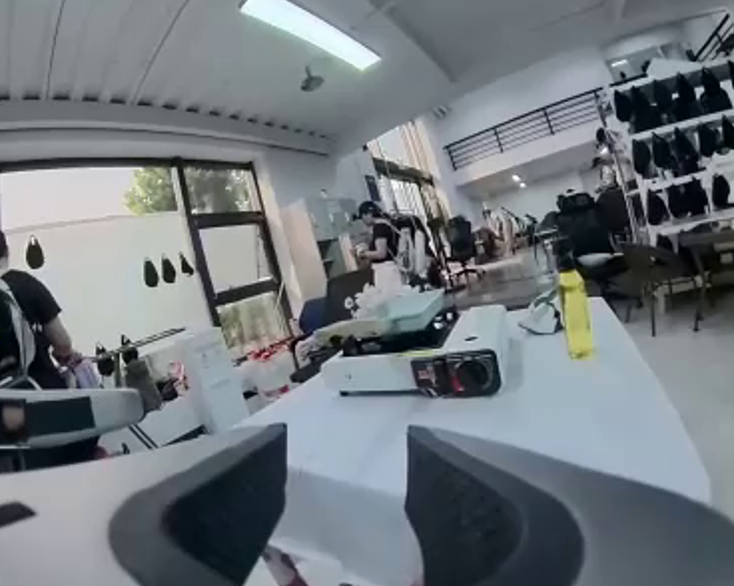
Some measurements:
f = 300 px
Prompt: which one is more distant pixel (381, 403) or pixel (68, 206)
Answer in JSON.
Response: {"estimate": "pixel (68, 206)"}

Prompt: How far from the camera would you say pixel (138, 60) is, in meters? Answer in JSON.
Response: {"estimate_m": 1.54}

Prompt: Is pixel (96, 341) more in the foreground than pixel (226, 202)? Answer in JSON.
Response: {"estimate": true}

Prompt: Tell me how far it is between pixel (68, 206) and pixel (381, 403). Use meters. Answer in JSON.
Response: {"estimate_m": 3.12}

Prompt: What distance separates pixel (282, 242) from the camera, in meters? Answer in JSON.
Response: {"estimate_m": 3.36}

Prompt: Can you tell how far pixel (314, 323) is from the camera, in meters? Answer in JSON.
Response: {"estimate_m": 2.57}

